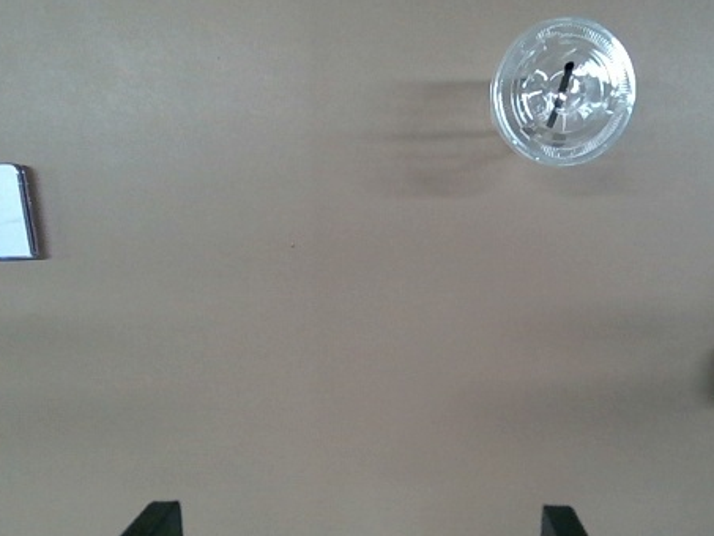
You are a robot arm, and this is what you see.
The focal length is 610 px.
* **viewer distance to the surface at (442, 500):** 61.6 cm.
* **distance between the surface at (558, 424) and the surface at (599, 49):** 36.3 cm.
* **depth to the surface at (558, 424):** 59.5 cm.
